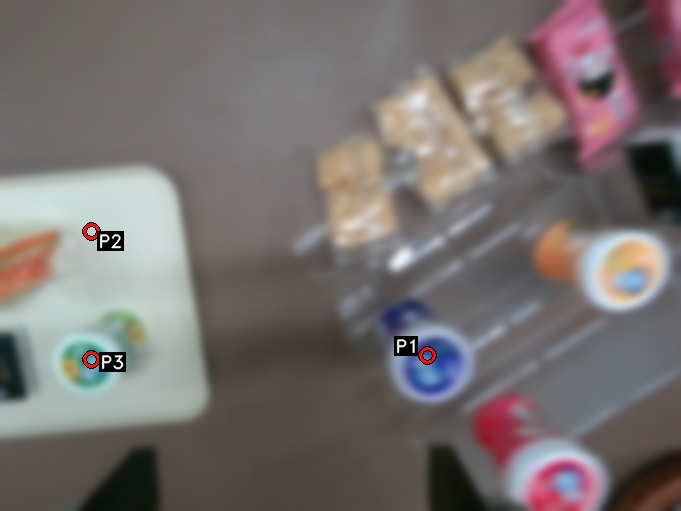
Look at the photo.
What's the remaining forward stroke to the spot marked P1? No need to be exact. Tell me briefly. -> Roughly 7 inches.
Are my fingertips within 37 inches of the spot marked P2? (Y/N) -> Y
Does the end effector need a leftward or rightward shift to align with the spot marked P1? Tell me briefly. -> Going by the photo, right.
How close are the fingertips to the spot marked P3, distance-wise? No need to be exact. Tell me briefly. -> The spot marked P3 is 12 inches away.
